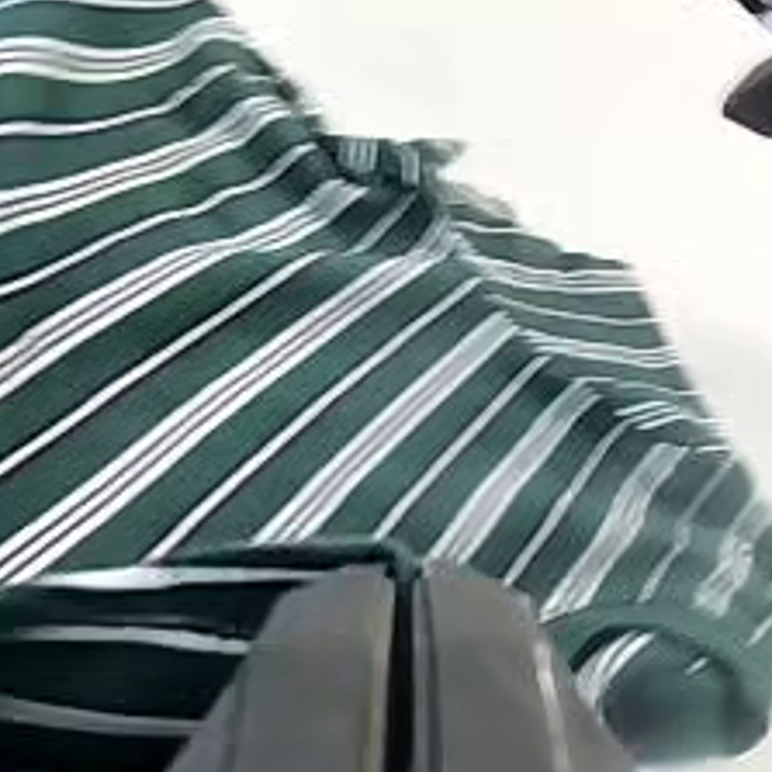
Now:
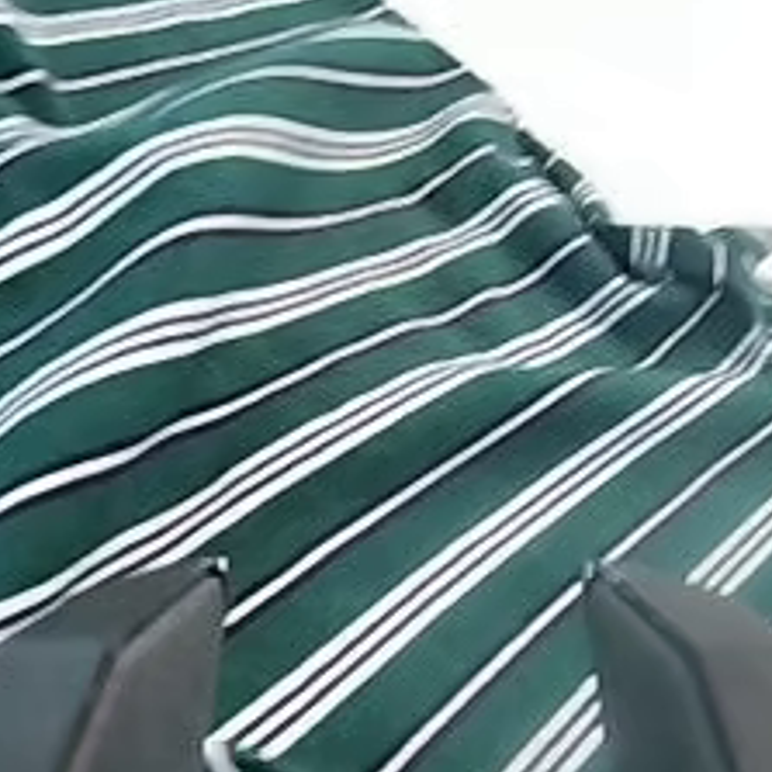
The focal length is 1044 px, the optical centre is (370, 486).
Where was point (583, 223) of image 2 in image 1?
[306, 132]
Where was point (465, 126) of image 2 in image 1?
[206, 46]
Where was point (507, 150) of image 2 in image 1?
[242, 68]
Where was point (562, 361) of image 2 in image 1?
[292, 246]
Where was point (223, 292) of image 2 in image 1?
[20, 186]
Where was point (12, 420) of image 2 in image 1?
out of view
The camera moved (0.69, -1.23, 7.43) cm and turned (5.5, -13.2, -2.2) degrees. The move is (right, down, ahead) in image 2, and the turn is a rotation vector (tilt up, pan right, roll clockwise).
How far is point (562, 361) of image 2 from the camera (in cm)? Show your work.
Match in image 1: (292, 246)
Lens distortion: small
Without the rotation = (292, 246) rotated by (-5.5, 13.2, 2.2) degrees = (541, 350)
Parallax in x = 541 - 562 = -21 px
Pixels from centre = 541 - 370 = 171 px
Depth = (focal length · move right - pixels from centre · move ahead) / parallax = (1044 · 0.69 - 171 · 7.43) / (-21) = (720.36 - 1270.53) / (-21) = -550.17 / (-21) = 26.2 cm
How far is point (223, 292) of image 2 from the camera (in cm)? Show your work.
Match in image 1: (20, 186)
Lens distortion: small
Without the rotation = (20, 186) rotated by (-5.5, 13.2, 2.2) degrees = (286, 296)
Parallax in x = 286 - 223 = 63 px
Pixels from centre = 286 - 370 = -84 px
Depth = (focal length · move right - pixels from centre · move ahead) / parallax = (1044 · 0.69 - (-84) · 7.43) / 63 = (720.36 - (-624.12)) / 63 = 1344.48 / 63 = 21.3 cm
